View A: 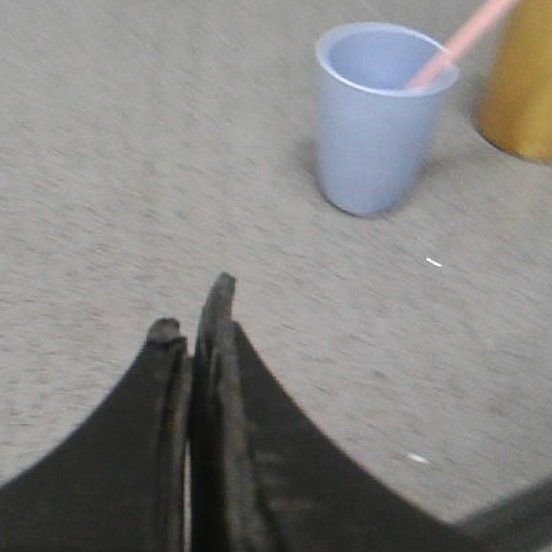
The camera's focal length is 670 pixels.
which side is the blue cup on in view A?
Right.
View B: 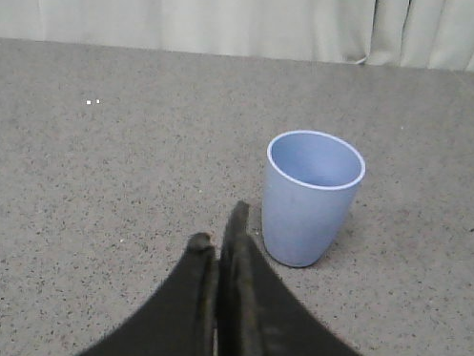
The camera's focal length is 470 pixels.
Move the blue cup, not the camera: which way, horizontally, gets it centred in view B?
Left.
